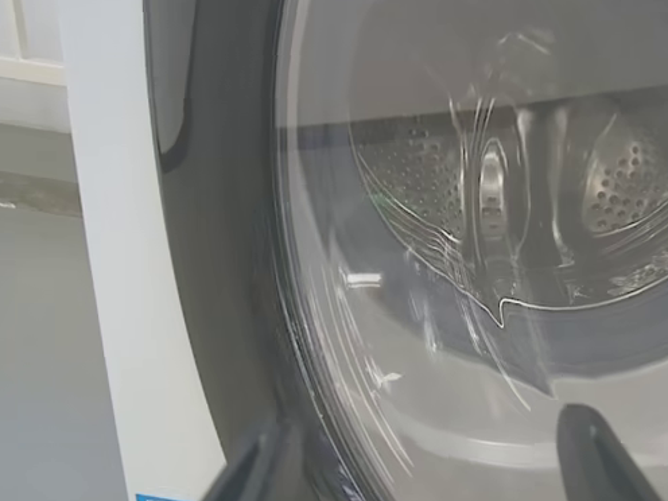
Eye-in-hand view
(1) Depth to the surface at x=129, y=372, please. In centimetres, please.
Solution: 50 cm
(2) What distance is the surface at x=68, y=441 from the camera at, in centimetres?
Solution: 79 cm
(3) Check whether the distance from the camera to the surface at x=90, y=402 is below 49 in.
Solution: yep
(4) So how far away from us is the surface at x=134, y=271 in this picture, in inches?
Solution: 18 in
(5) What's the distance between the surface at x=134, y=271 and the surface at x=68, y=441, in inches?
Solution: 16 in
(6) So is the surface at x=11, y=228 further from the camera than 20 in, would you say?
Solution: yep
